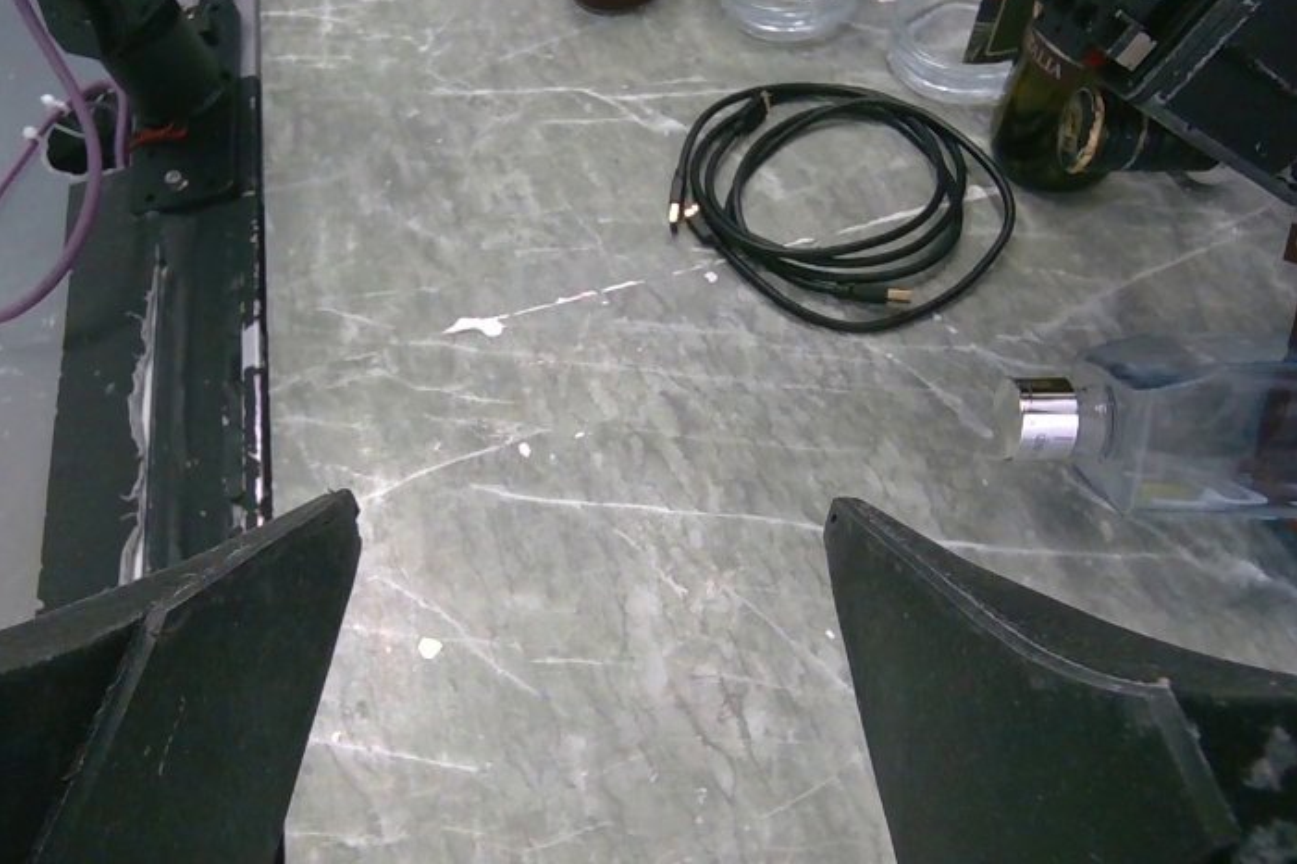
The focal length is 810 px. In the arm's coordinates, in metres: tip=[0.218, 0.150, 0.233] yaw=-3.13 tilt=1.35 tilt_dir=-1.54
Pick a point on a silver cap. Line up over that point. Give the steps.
Silver cap: pixel (1037, 402)
Going straight down, the gripper lands at: (657, 699)
Error right in the image ≈ 0.152 m
Error up in the image ≈ 0.094 m
Image right, in the arm's axes = (cos(yaw), sin(yaw)) = (cos(-3.13), sin(-3.13)) = (-1.000, -0.012)
Image up, in the arm's axes = (-sin(yaw), cos(yaw)) = (0.012, -1.000)
Move = error right · image right + error up · image up = 0.152 · (-1.000, -0.012) + 0.094 · (0.012, -1.000) = (-0.151, -0.096) m
Target = tip + move = (0.218, 0.150) + (-0.151, -0.096) = (0.067, 0.054) m
Distance to move = √((-0.151)² + (-0.096)²) = 0.179 m
Lined up to begin with (within 0.02 m)? 0.179 ≥ 0.02, so no
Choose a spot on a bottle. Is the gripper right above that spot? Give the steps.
Bottle: pixel (1199, 424)
Going straight down, the gripper lands at: (657, 699)
Error right in the image ≈ 0.202 m
Error up in the image ≈ 0.078 m
Image right, in the arm's axes = (cos(yaw), sin(yaw)) = (cos(-3.13), sin(-3.13)) = (-1.000, -0.012)
Image up, in the arm's axes = (-sin(yaw), cos(yaw)) = (0.012, -1.000)
Move = error right · image right + error up · image up = 0.202 · (-1.000, -0.012) + 0.078 · (0.012, -1.000) = (-0.201, -0.080) m
Target = tip + move = (0.218, 0.150) + (-0.201, -0.080) = (0.017, 0.070) m
Distance to move = √((-0.201)² + (-0.080)²) = 0.216 m
Lined up (within 0.02 m)? 0.216 ≥ 0.02, so no
